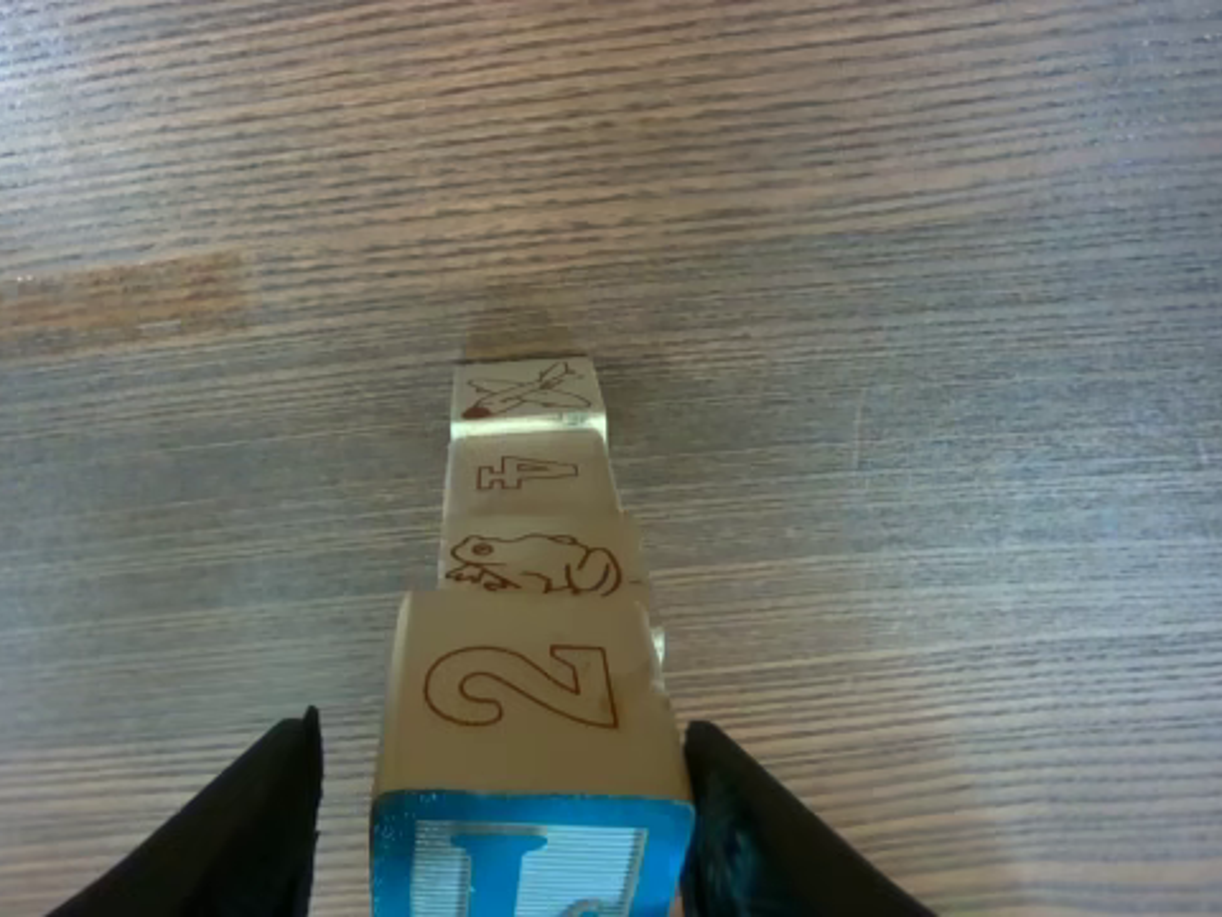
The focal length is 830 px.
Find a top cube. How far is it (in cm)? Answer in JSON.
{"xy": [525, 396], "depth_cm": 16.8}
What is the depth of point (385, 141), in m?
0.163
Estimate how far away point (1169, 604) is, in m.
0.221
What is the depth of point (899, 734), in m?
0.244
